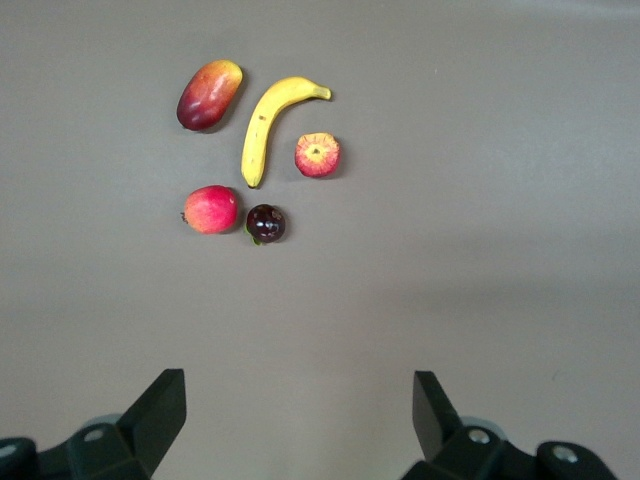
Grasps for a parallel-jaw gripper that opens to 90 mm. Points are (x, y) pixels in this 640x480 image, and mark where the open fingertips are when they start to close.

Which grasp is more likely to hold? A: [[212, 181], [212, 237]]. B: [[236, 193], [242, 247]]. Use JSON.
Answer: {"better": "A", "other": "slips"}

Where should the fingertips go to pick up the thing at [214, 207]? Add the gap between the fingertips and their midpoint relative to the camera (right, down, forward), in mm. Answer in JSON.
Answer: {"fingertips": [[209, 180], [216, 238]], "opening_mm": 90, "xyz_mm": [-172, -54, 604]}

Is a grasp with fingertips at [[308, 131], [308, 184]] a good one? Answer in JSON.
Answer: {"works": true}

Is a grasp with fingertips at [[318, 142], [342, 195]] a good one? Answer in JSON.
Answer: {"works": false, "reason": "finger_hits_object"}

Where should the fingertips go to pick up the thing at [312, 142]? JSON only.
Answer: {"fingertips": [[294, 174], [342, 139]]}

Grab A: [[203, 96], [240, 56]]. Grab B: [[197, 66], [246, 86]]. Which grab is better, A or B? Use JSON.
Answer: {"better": "B", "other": "finger_hits_object"}

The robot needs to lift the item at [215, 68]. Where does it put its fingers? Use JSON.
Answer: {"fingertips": [[185, 83], [236, 109]]}

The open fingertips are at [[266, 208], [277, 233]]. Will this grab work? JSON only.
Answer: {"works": false, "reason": "too_narrow"}

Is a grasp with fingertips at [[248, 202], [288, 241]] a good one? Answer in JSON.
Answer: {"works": true}

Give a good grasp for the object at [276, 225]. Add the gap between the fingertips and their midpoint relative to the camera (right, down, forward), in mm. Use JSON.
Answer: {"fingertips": [[259, 198], [275, 247]], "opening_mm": 81, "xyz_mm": [-88, -33, 615]}

